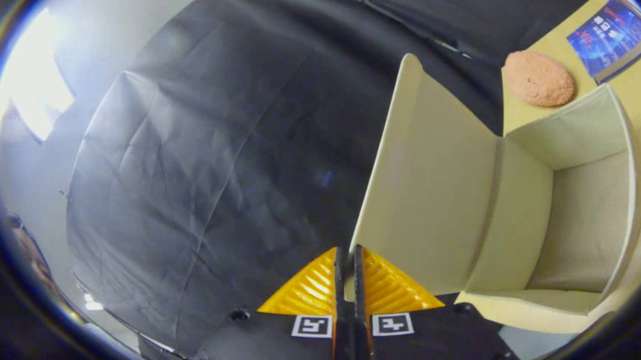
Between pixel column 296, row 19 and pixel column 502, row 259, what's closest to the camera? Pixel column 502, row 259
pixel column 473, row 241 vs pixel column 357, row 177, which is further away Pixel column 357, row 177
Is pixel column 467, row 246 more remote from the camera than pixel column 262, row 136? No
Checking: how far is pixel column 236, row 77 from my camera right now? I need it in inches. 23.6in
Between pixel column 473, row 241 and pixel column 262, row 136, how far is it? I need it in inches. 21.1in
